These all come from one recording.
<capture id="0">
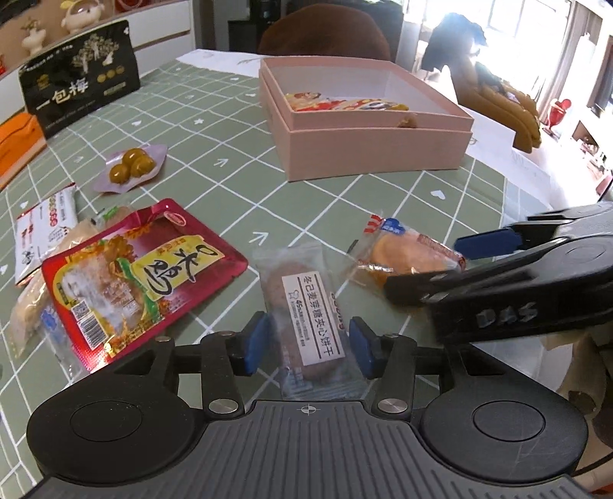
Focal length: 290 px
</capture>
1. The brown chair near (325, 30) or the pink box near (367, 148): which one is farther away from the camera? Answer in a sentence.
Depth comparison of the brown chair near (325, 30) and the pink box near (367, 148): the farther is the brown chair.
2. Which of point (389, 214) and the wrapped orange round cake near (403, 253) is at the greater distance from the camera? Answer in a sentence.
Between point (389, 214) and the wrapped orange round cake near (403, 253), the greater distance from the camera belongs to point (389, 214).
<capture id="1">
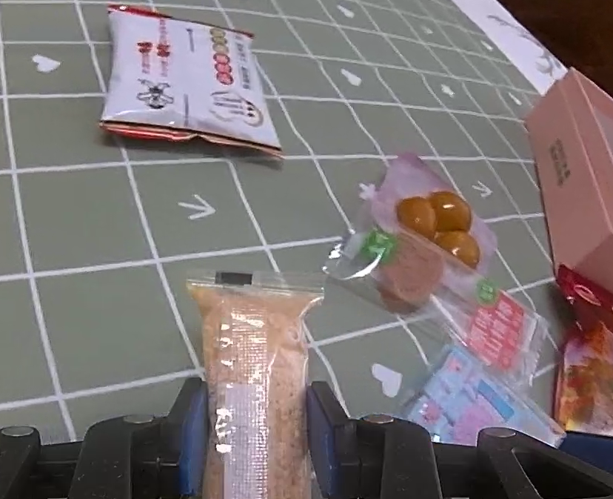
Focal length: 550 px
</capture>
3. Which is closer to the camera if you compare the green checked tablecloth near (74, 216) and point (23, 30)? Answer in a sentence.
Looking at the green checked tablecloth near (74, 216) and point (23, 30), the camera sits closer to the green checked tablecloth near (74, 216).
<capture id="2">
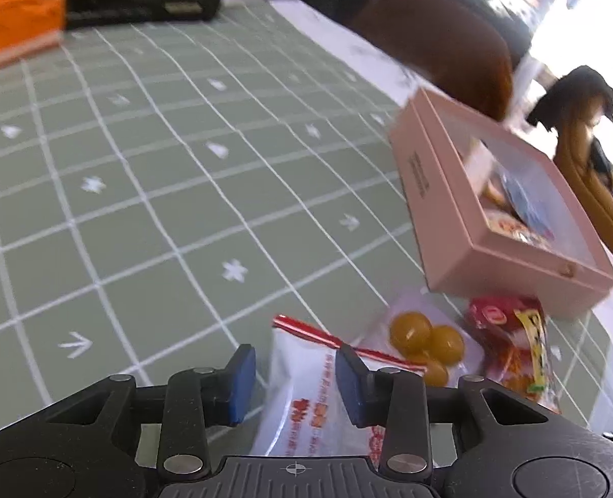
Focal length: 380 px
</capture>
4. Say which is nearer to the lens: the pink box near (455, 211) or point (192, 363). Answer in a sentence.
In the depth comparison of the pink box near (455, 211) and point (192, 363), the closer one is point (192, 363).
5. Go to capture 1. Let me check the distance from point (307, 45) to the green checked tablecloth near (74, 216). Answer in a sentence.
Taking depth into account, point (307, 45) and the green checked tablecloth near (74, 216) are 22.5 cm apart.
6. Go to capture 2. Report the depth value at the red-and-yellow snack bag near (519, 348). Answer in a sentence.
From where the picture was taken, the red-and-yellow snack bag near (519, 348) is about 23.0 cm away.
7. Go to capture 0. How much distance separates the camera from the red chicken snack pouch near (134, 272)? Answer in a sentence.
Judging by eye, the red chicken snack pouch near (134, 272) is 15.1 cm from the camera.
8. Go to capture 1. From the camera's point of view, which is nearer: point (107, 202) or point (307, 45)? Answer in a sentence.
Of point (107, 202) and point (307, 45), the camera is closer to point (107, 202).
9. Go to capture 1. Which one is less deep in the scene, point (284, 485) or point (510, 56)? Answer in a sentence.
Between point (284, 485) and point (510, 56), the one that comes first in depth is point (284, 485).
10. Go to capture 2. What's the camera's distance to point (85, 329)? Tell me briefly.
The photo places point (85, 329) at a depth of 16.2 cm.
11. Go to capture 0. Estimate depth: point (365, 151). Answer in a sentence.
Relative to the camera, point (365, 151) sits at a depth of 24.2 cm.
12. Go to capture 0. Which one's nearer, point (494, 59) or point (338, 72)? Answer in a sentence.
Between point (494, 59) and point (338, 72), the one more in the foreground is point (338, 72).
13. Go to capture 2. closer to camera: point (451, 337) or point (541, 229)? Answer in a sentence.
Of point (451, 337) and point (541, 229), the one in front from the camera's view is point (451, 337).
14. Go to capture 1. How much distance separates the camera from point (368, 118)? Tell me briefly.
The distance between the lens and point (368, 118) is 33.5 cm.
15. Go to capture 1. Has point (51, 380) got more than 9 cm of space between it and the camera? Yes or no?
yes
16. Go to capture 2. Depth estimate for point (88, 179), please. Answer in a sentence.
From where the picture was taken, point (88, 179) is about 21.8 cm away.
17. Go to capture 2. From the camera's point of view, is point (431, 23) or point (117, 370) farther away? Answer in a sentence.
Between point (117, 370) and point (431, 23), the more distant from the lens is point (431, 23).
